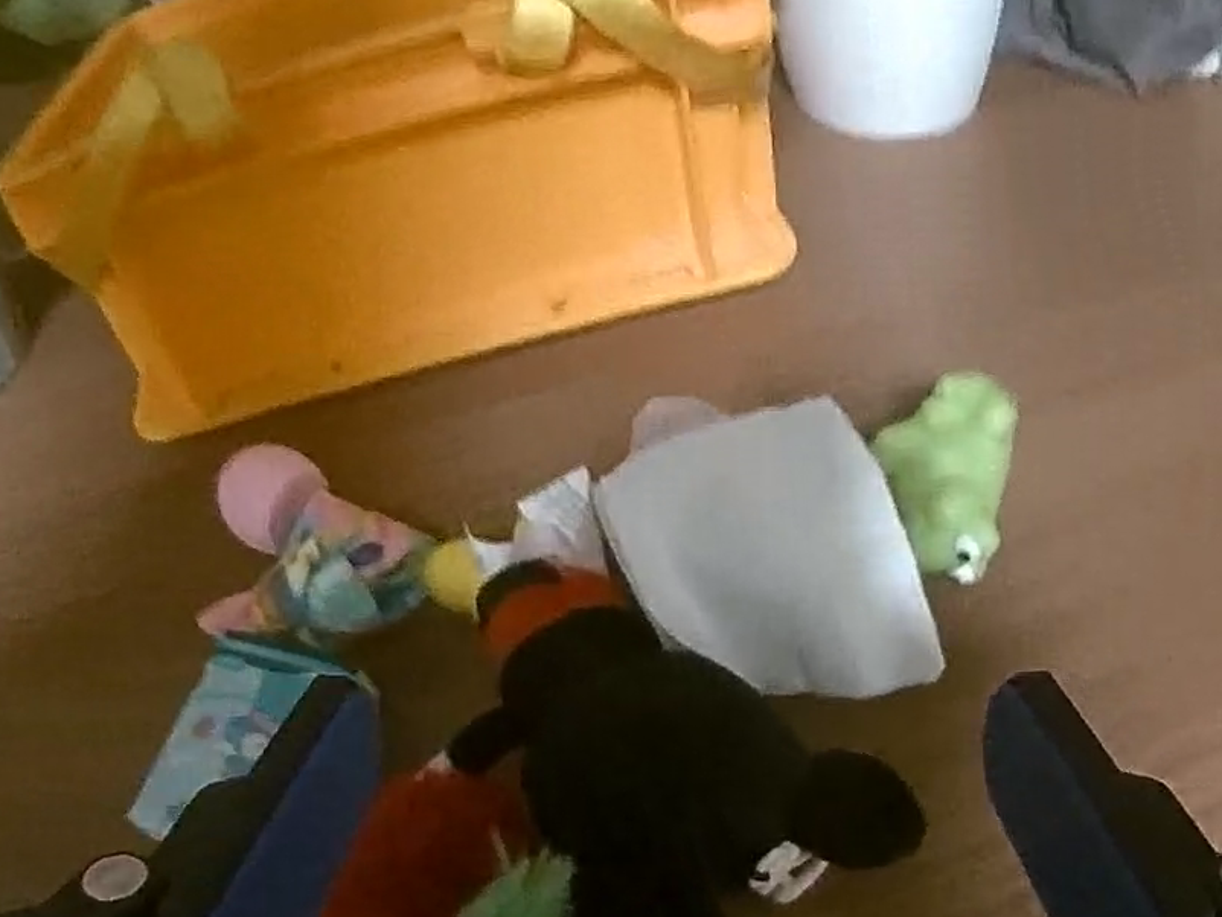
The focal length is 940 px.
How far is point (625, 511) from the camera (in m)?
0.220
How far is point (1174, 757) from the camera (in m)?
0.223
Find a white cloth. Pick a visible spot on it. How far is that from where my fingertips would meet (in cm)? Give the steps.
Where the fingertips would meet: pixel (688, 684), depth ≈ 12.9 cm
White cloth: pixel (754, 536), depth ≈ 22.5 cm
Forward = object depth − fingertip depth = 22.5 − 12.9 = 9.6 cm
Right of the fingertips ≈ 1.7 cm
Down from the fingertips ≈ -1.0 cm
Distance = √(forward² + right² + down²) = √(9.6² + 1.7² + (-1.0)²) = 9.8 cm
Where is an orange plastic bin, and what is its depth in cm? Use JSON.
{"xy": [399, 200], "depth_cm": 31.9}
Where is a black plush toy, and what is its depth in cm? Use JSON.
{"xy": [662, 771], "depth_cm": 19.0}
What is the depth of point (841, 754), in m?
0.210
